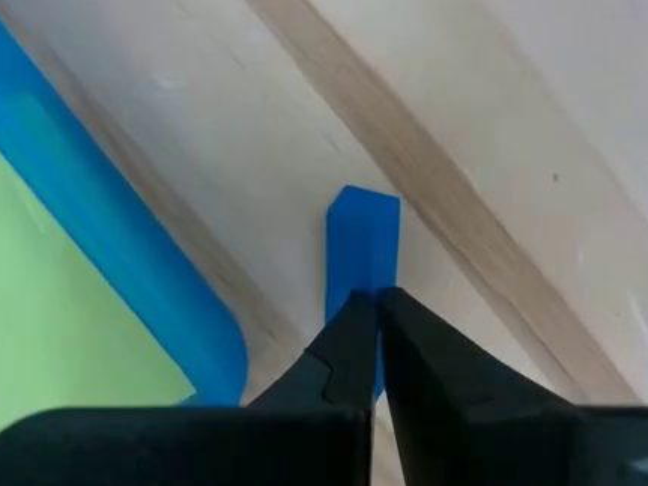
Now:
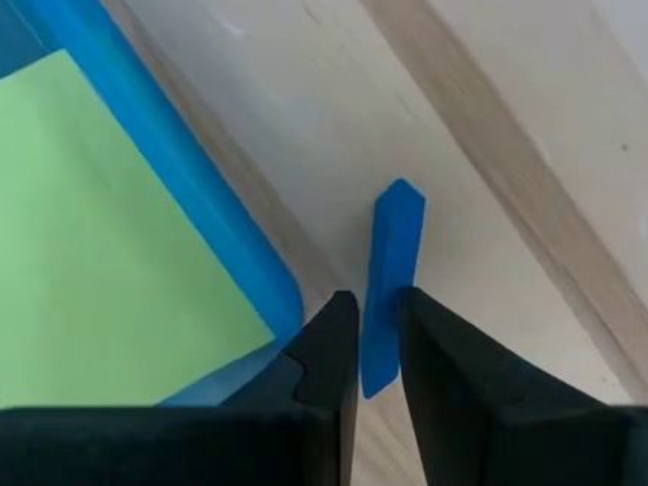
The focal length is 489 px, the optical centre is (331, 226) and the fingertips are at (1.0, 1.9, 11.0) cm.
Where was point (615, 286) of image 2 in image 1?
[557, 313]
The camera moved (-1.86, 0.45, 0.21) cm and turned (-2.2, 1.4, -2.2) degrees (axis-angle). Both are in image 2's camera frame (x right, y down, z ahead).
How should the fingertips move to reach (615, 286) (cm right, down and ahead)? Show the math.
Match in image 1: (557, 313)
Lens distortion: small
Corrected for the turn = (557, 313) rotated by (2.2, -1.4, 2.2) degrees = (538, 301)
Disparity in x = 538 - 615 = -77 px
Pixels from centre = 538 - 331 = 207 px
Depth = (focal length × move right - pixels from centre × move ahead) / disparity = (489 × (-1.86) - 207 × 0.21) / (-77) = (-909.54 - 43.47) / (-77) = -953.01 / (-77) = 12.4 cm
Right of the camera = (x - centre x) × depth / focal length = (615 - 331) × 12.4 / 489 = 7.2 cm
Down from the camera = (y - centre y) × depth / focal length = (286 - 226) × 12.4 / 489 = 1.5 cm
From the fingertips = (right, down, depth) - fingertips = (7.2, 1.5, 12.4) - (1.0, 1.9, 11.0) = (6.2, -0.4, 1.4) cm
Would closing now pinch that exact spot? no
